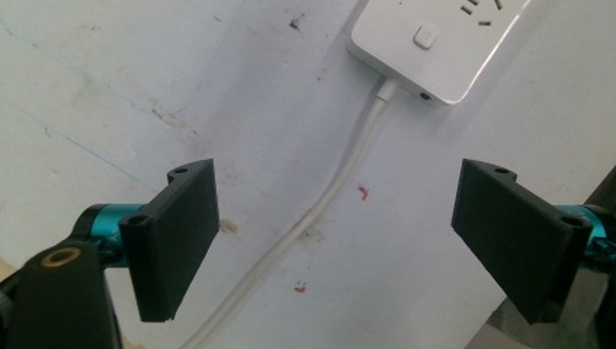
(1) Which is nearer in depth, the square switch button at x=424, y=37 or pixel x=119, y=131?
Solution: square switch button at x=424, y=37
